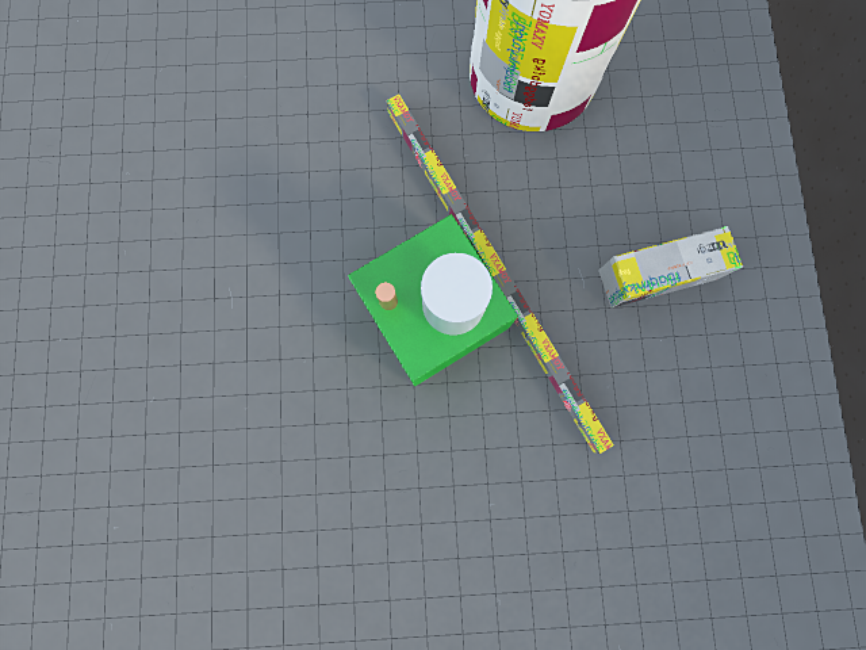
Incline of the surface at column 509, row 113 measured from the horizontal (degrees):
90
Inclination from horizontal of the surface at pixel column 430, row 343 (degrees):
0
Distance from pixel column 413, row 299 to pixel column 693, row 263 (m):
0.142
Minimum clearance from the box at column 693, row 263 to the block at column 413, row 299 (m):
0.057
